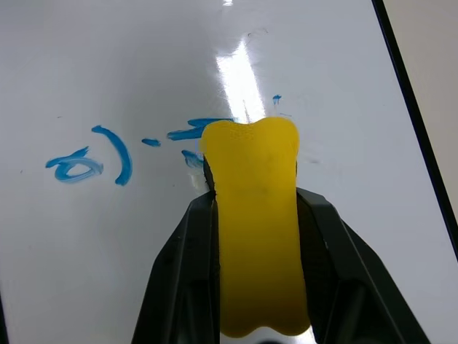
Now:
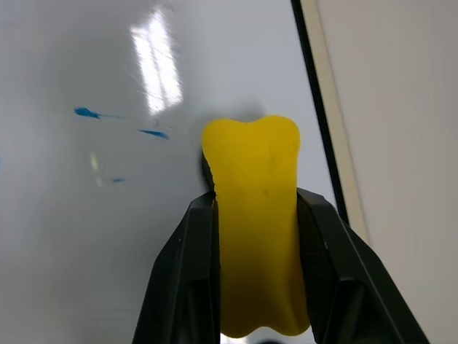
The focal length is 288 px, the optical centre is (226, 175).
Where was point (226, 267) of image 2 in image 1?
moved
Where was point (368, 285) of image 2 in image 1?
on the gripper
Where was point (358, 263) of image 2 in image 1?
on the gripper
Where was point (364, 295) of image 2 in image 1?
on the gripper
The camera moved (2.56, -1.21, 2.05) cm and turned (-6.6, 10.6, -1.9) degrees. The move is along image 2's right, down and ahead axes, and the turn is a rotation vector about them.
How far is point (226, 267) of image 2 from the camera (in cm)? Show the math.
Same point in image 1: it moved, so can't triangulate
Estimated depth: about 8.3 cm
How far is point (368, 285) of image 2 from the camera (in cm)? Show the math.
Same point in image 1: it moves with the camera, so can't triangulate
Estimated depth: about 6.0 cm
